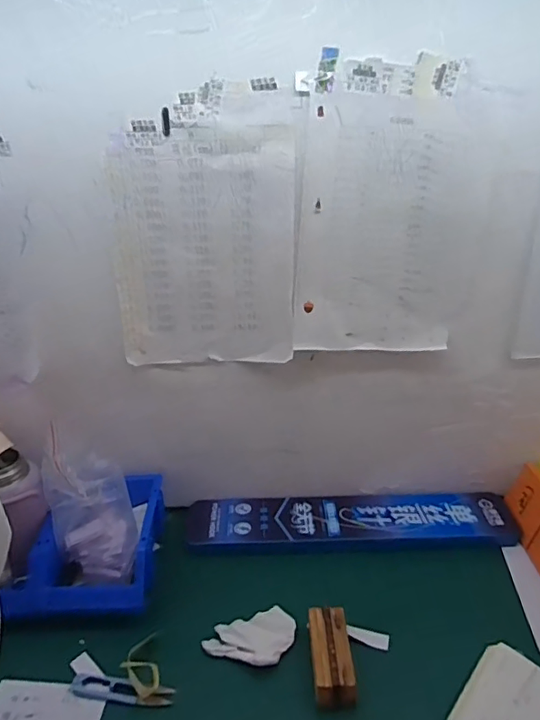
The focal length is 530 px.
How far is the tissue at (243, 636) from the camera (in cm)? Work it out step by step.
Opposite edges: (204, 651), (295, 621)
Physical span ≈ 10.5 cm
Span in pixels = √((295 - 204)² + (651 - 621)²) = 96 px
Depth = focal length × physical span / span in pixels = 530 × 10.5 / 96 = 58.0 cm
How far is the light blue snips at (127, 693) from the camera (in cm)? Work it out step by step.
Opposite edges: (70, 684), (173, 700)
Physical span ≈ 10.5 cm
Span in pixels = √((173 - 70)² + (700 - 684)²) = 104 px
Depth = focal length × physical span / span in pixels = 530 × 10.5 / 104 = 53.5 cm
